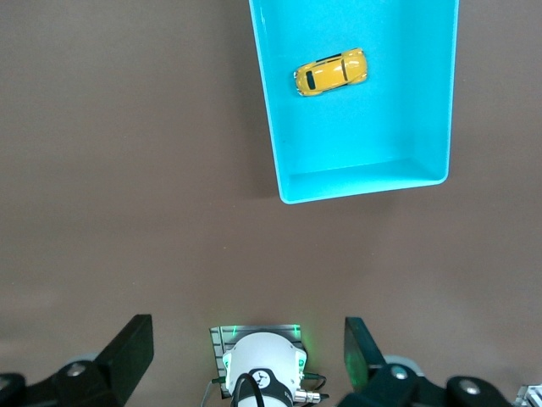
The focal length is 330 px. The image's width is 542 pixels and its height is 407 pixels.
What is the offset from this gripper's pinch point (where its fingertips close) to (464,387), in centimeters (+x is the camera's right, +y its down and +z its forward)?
(6.7, -0.6, -6.8)

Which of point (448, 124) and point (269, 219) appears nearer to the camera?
point (448, 124)

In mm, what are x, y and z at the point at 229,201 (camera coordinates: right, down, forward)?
(-78, -6, 594)

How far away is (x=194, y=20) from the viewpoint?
0.480m

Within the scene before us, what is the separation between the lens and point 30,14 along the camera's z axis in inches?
18.91

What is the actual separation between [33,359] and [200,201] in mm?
591

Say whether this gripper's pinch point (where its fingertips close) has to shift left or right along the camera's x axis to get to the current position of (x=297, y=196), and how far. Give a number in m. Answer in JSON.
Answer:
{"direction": "right", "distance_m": 0.047}

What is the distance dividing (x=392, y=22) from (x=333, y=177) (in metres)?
0.242

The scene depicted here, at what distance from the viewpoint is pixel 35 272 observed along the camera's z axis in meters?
0.664

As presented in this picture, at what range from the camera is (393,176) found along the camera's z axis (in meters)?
0.494

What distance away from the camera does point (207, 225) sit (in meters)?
0.615

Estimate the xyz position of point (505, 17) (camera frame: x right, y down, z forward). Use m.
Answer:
(0.336, -0.271, 0.470)

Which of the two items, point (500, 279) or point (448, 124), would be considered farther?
point (500, 279)

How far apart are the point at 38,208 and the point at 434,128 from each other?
0.691 m

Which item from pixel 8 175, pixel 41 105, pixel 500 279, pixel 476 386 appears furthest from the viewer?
pixel 500 279

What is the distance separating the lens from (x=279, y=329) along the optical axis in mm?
713

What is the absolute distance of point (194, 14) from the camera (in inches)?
18.76

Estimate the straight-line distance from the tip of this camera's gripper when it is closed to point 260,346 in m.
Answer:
0.562

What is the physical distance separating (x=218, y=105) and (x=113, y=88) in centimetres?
16.9

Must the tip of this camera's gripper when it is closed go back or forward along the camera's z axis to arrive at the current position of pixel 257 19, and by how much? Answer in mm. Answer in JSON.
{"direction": "forward", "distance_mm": 250}

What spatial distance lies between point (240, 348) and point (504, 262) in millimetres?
557

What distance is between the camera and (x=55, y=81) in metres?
0.517

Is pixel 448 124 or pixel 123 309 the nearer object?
pixel 448 124

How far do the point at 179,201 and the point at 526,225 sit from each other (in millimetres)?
640

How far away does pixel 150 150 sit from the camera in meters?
0.559

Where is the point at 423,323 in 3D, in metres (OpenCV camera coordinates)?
(0.324, 0.255, 0.699)

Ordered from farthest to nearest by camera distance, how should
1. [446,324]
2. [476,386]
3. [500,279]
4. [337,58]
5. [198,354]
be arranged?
1. [198,354]
2. [446,324]
3. [500,279]
4. [337,58]
5. [476,386]
